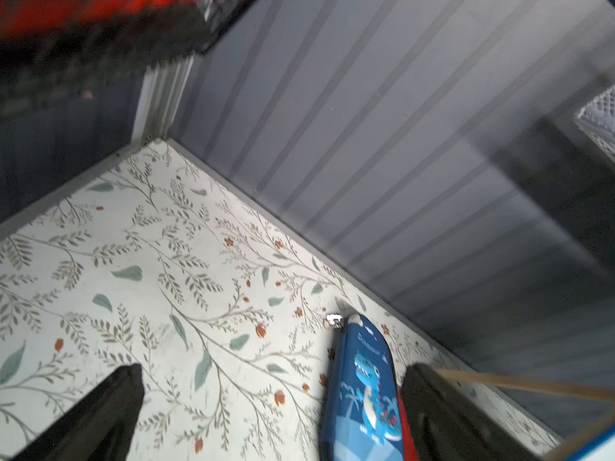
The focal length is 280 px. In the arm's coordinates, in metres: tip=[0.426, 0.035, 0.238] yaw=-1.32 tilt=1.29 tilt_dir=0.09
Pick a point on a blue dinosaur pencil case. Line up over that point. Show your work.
Blue dinosaur pencil case: pixel (361, 426)
Spot straight below the gripper: (140, 457)
Gap right in the image ≈ 0.229 m
Gap up in the image ≈ 0.036 m
Image right, in the arm's axes = (cos(yaw), sin(yaw)) = (cos(-1.32), sin(-1.32)) = (0.248, -0.969)
Image up, in the arm's axes = (-sin(yaw), cos(yaw)) = (0.969, 0.248)
Move = gap right × image right + gap up × image up = 0.229 × (0.248, -0.969) + 0.036 × (0.969, 0.248) = (0.092, -0.213) m
Goal = tip + move = (0.426, 0.035) + (0.092, -0.213) = (0.518, -0.178) m
Length of the move = √(0.092² + (-0.213)²) = 0.232 m
Already lined up (within 0.02 m)? 0.232 ≥ 0.02, so no
